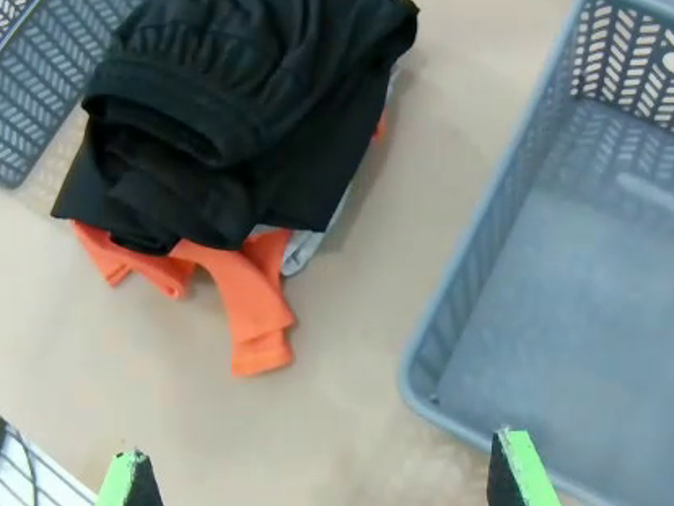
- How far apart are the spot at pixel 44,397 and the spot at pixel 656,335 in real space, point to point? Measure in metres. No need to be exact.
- 0.50 m.
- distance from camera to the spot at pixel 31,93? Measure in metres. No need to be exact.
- 0.51 m.
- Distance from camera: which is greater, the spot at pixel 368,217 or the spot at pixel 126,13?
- The spot at pixel 126,13.
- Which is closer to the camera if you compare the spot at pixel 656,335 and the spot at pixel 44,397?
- The spot at pixel 656,335.
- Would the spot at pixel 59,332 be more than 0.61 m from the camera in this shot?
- No.
